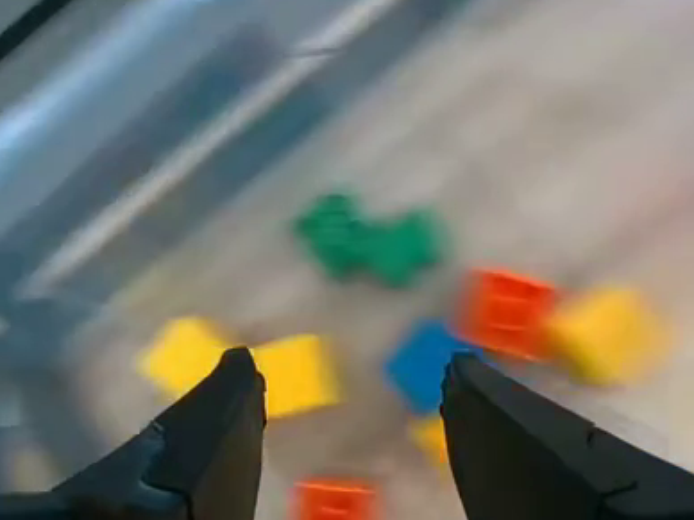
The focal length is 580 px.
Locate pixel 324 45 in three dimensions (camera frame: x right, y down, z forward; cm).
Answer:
(-1.2, -10.9, 29.7)

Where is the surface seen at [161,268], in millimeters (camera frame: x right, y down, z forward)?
(-97, 5, 296)

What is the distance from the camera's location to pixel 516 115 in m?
0.282

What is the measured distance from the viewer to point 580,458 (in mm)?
68

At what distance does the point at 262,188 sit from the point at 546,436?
0.788 feet

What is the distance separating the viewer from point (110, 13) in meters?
1.310

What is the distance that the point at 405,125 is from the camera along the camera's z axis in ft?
0.950

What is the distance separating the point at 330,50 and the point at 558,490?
26.7 cm

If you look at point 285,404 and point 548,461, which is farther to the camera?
point 285,404

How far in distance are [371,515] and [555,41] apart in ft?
0.777

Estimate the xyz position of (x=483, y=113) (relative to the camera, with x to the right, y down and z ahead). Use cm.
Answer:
(6.5, -7.0, 28.5)

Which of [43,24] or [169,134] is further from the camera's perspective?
[43,24]

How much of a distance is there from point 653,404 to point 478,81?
0.543 feet

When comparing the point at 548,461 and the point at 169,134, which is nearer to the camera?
the point at 548,461

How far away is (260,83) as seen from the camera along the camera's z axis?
29.9 cm

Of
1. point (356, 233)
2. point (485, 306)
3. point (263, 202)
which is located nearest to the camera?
point (485, 306)

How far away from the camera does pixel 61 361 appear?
295 millimetres

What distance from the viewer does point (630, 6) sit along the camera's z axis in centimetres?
28.4

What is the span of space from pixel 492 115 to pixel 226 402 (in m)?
0.239

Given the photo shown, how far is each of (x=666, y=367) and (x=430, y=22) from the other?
0.193 m

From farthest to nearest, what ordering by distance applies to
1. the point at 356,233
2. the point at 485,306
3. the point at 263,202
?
the point at 263,202, the point at 356,233, the point at 485,306

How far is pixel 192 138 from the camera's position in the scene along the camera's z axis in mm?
301

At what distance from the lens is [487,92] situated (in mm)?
287
